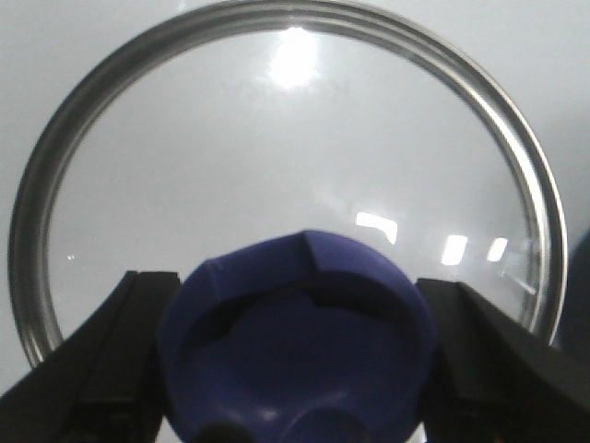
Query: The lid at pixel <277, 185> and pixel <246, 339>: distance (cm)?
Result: 18.5 centimeters
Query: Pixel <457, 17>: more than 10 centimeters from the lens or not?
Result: yep
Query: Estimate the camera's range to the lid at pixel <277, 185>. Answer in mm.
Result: 265 millimeters
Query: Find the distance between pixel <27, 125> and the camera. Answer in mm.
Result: 276 millimeters
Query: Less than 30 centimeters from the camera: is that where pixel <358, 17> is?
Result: yep
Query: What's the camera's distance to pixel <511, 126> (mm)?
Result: 157 millimeters
